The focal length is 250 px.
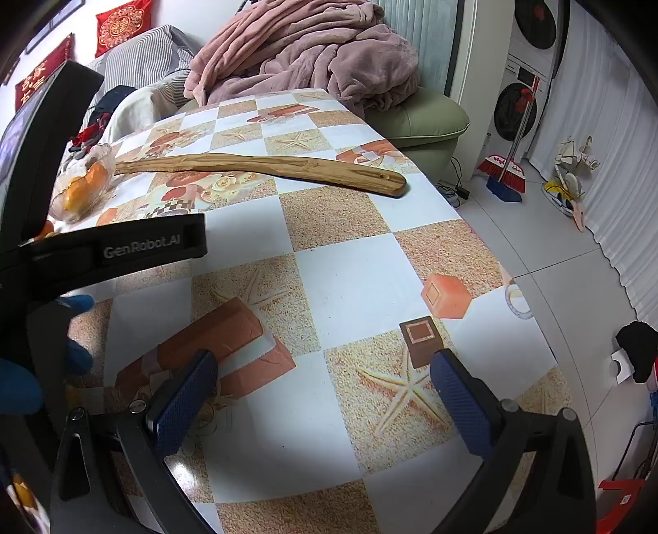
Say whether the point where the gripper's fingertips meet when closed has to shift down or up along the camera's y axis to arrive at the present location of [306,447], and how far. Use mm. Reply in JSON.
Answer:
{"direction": "down", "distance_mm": 34}

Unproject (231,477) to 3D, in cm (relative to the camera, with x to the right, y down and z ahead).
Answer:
(-4.0, 8.6, 8.0)

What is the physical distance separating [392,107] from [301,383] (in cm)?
76.3

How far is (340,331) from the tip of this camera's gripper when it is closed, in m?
0.015

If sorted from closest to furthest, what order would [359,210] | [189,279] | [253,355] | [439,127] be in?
[253,355] < [189,279] < [359,210] < [439,127]

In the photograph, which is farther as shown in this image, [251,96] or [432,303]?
[251,96]

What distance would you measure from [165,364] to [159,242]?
65mm

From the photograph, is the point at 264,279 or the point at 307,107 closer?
the point at 264,279

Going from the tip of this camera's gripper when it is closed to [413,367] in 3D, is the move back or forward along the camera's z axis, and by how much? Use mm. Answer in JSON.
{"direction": "back", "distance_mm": 20}

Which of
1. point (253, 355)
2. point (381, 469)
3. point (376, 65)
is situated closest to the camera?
point (381, 469)

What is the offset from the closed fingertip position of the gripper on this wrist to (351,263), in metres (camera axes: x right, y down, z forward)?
(0.015, -0.046, 0.018)

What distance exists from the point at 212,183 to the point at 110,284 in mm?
125

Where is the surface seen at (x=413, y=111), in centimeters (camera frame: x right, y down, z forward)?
(26.9, -50.2, 59.0)

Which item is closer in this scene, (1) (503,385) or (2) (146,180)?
(1) (503,385)

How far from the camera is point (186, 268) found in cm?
14.6

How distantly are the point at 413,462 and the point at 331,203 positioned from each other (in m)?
0.170

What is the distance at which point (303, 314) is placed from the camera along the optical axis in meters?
0.128

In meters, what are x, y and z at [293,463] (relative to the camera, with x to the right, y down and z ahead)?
(-0.012, 0.077, 0.086)

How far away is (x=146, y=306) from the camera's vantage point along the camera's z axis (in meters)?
0.129

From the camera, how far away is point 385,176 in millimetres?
187

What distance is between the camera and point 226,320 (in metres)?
0.125

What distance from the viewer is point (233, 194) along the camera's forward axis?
0.190 metres

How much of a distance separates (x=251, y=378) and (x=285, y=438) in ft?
0.107

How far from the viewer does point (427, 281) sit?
13.8cm

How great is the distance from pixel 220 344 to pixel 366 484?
0.314ft

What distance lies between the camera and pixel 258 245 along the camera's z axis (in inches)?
6.15

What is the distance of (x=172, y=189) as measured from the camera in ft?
0.662
